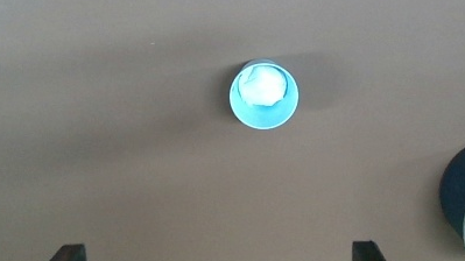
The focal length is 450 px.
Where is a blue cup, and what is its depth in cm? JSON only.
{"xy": [260, 114], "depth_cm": 55.1}
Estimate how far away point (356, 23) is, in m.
0.568
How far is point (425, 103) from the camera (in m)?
0.594
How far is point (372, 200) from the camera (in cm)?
62.9
